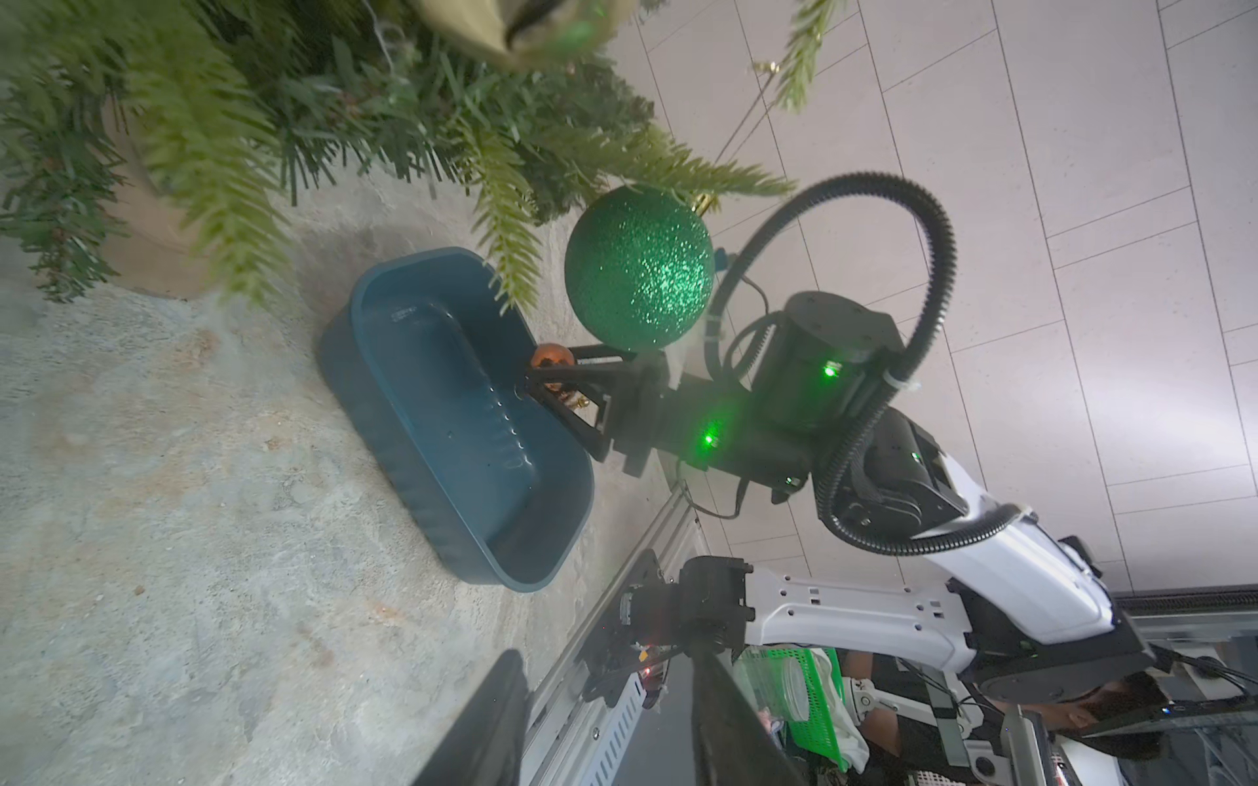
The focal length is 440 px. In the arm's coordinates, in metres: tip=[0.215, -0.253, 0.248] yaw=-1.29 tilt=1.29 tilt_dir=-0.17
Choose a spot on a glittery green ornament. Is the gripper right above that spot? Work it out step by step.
Glittery green ornament: pixel (639, 243)
Going straight down, the gripper lands at: (185, 692)
Offset right in the picture ≈ 0.002 m
Offset up in the picture ≈ 0.126 m
Picture right, in the arm's axes = (cos(yaw), sin(yaw)) = (cos(-1.29), sin(-1.29)) = (0.277, -0.961)
Picture up, in the arm's axes = (-sin(yaw), cos(yaw)) = (0.961, 0.277)
Move = offset right · picture right + offset up · picture up = 0.002 · (0.277, -0.961) + 0.126 · (0.961, 0.277) = (0.122, 0.033) m
Target = tip + move = (0.215, -0.253) + (0.122, 0.033) = (0.337, -0.220) m
Length of the move = √(0.122² + 0.033²) = 0.126 m
Lined up (within 0.02 m)? 0.126 ≥ 0.02, so no
